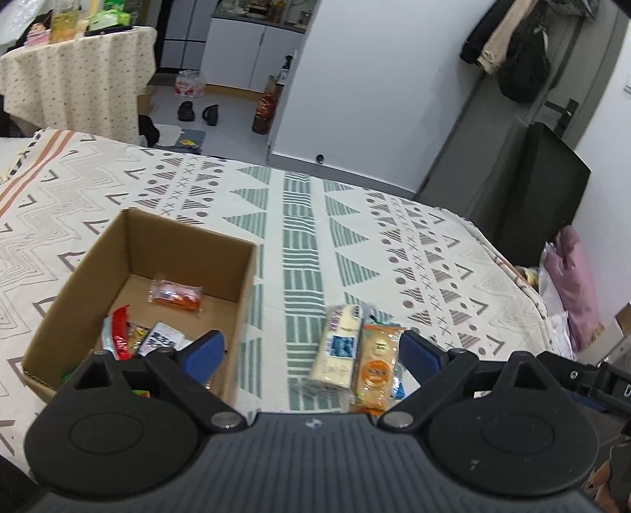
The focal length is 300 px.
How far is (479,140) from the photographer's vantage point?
4.006ft

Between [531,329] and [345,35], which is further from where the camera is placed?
[345,35]

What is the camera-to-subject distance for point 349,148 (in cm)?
154.1

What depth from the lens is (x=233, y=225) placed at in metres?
0.451

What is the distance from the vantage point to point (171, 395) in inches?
2.74

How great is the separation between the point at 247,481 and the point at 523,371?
0.087 m

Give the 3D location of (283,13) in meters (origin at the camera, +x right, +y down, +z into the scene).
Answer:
(-0.281, -2.409, 2.057)

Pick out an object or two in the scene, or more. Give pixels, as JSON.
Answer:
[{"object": "cardboard box", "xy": [236, 284]}]

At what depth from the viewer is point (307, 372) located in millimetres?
311

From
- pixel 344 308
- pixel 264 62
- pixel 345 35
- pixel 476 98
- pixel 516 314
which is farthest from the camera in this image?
pixel 264 62

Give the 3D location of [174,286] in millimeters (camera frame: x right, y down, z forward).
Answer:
(-154, 26, 302)

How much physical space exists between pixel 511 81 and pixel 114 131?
1505mm

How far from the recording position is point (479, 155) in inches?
48.01

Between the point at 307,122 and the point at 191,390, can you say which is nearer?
the point at 191,390

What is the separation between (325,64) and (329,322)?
4.401 ft

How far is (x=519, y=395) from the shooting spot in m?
0.058

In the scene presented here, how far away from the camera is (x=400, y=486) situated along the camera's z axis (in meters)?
0.040

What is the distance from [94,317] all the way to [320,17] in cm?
144.5
